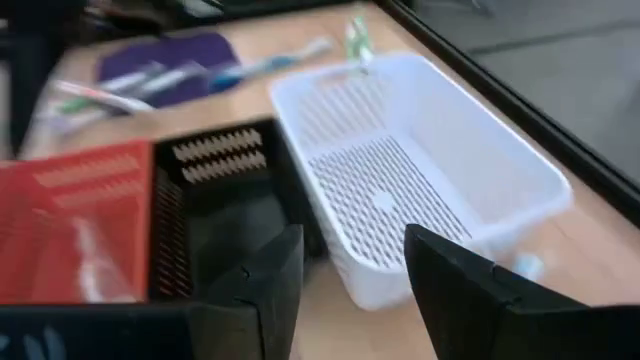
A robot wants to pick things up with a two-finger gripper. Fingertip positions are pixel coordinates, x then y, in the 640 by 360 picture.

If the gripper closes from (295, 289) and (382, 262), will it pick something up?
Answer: No

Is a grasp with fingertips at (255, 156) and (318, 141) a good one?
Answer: Yes

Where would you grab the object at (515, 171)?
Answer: [[266, 183], [330, 168]]

